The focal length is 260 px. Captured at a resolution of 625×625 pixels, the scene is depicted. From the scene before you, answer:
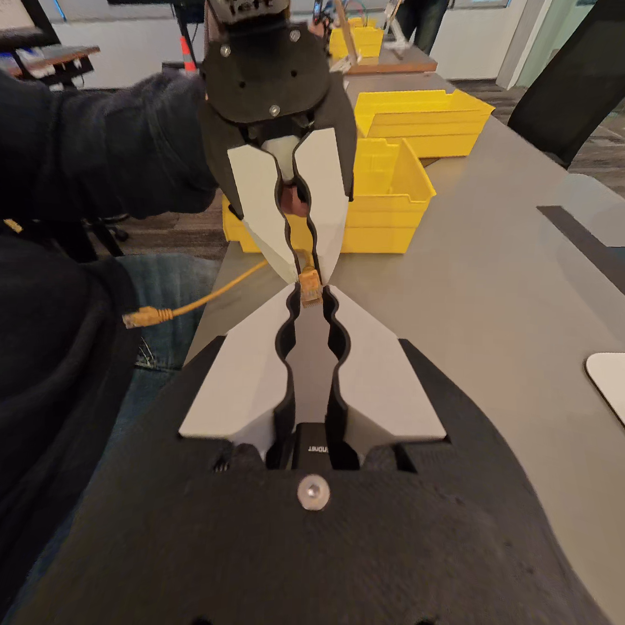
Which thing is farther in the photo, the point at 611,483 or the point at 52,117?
the point at 52,117

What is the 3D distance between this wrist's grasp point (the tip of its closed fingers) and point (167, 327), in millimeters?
286

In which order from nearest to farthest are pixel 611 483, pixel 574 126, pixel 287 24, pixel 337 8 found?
pixel 287 24 < pixel 611 483 < pixel 574 126 < pixel 337 8

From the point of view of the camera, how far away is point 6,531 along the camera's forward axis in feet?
0.675

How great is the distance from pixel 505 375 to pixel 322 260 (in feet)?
0.858

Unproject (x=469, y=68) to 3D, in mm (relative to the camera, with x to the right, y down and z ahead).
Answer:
(2320, -3616, 3881)

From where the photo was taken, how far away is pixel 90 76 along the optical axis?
383.4 centimetres

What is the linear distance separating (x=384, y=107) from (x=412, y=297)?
2.272 ft

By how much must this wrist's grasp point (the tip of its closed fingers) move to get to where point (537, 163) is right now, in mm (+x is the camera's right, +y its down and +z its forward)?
(551, -350, 489)

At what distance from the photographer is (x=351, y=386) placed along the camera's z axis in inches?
3.00

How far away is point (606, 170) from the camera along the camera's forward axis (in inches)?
82.53

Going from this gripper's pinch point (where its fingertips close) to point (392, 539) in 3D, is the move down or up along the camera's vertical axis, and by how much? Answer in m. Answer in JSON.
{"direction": "down", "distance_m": 0.053}

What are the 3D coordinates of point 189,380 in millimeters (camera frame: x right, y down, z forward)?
(-36, 20, 77)

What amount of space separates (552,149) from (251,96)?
1.243 m

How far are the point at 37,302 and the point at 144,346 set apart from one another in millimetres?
109

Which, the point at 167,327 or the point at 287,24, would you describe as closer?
the point at 287,24

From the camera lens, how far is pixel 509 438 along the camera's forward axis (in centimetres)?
24.8

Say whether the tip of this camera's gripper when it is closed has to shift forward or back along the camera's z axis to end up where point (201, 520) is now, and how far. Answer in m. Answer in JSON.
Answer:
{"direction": "back", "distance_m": 0.107}

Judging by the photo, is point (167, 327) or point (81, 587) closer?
point (81, 587)

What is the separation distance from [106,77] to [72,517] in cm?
580.4

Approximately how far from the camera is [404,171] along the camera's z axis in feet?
1.470

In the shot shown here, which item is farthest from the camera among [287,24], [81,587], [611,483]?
[611,483]

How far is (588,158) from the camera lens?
88.72 inches

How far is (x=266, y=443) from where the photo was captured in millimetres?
72

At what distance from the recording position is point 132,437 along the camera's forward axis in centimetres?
6.3

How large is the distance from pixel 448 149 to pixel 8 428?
2.963ft

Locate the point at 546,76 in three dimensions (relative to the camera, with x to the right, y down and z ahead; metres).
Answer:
(0.916, -0.924, 1.026)
